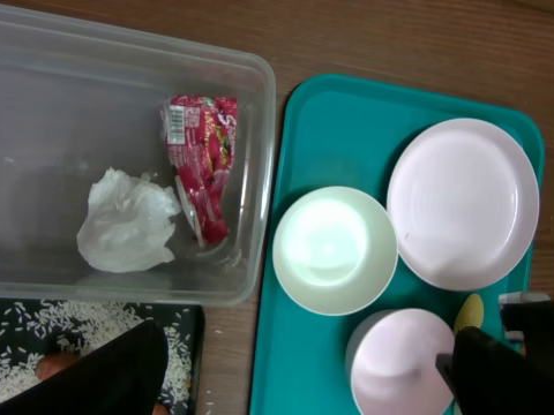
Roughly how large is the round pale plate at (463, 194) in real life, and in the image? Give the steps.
Actual size ≈ 18.8 cm
Edges: (441, 122), (488, 285)
Size in the image = √((488 − 441)² + (285 − 122)²) = 170 px
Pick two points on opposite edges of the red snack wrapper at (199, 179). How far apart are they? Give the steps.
Actual size ≈ 13.3 cm
Edges: (199, 96), (199, 244)
Size in the image = 244 − 96 = 148 px
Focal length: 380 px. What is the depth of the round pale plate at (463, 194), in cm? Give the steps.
Depth = focal length × actual size / size in the image = 380 × 18.8 / 170 = 42.0 cm
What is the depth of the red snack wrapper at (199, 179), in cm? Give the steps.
Depth = focal length × actual size / size in the image = 380 × 13.3 / 148 = 34.1 cm
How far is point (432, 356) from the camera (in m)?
0.397
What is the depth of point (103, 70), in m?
0.342
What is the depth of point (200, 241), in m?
0.327
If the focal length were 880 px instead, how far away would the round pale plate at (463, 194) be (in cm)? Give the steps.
Depth = focal length × actual size / size in the image = 880 × 18.8 / 170 = 97.3 cm
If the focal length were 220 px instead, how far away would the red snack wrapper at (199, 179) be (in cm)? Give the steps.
Depth = focal length × actual size / size in the image = 220 × 13.3 / 148 = 19.8 cm
